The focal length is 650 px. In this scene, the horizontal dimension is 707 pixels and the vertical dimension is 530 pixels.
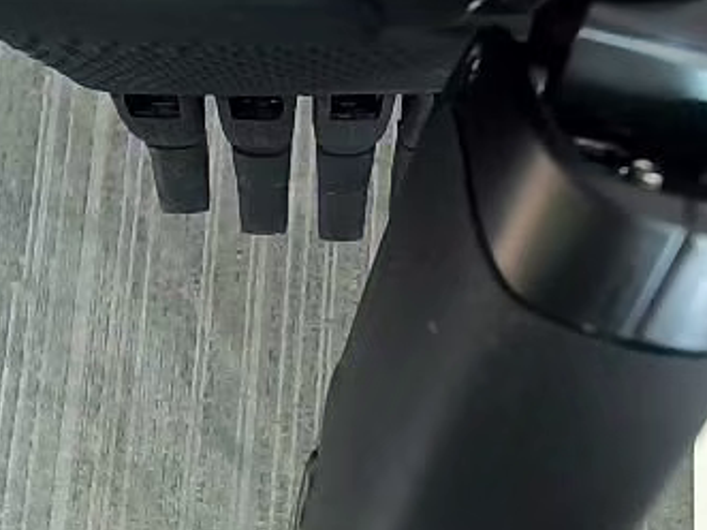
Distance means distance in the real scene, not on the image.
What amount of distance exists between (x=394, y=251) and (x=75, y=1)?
42 mm

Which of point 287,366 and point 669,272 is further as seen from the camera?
point 287,366

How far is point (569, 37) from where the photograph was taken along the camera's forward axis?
0.06m

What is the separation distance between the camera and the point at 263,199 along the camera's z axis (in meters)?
0.18

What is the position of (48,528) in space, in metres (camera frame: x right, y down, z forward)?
(-0.256, 0.219, 0.551)

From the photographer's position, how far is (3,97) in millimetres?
528

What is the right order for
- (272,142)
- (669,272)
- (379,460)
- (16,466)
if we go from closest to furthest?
(669,272) → (379,460) → (272,142) → (16,466)

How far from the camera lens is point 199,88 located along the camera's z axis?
8.7cm

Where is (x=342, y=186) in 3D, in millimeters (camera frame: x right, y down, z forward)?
(-3, -20, 161)

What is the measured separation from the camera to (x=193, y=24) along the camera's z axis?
0.06 meters

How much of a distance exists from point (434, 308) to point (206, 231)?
50.9cm

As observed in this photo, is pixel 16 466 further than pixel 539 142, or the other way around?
pixel 16 466

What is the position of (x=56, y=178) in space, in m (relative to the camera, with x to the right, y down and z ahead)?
(-0.257, -0.075, 0.542)

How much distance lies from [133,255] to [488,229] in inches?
20.96

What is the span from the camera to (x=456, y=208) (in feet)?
0.21

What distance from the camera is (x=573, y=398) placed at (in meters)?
0.07

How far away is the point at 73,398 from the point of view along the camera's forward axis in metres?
0.55

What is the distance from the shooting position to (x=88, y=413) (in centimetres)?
55.1

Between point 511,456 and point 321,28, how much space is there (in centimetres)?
4.9

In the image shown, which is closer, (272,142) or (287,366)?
(272,142)

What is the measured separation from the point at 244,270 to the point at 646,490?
508 mm

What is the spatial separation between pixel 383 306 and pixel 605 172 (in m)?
0.03

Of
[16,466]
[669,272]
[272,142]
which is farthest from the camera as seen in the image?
[16,466]
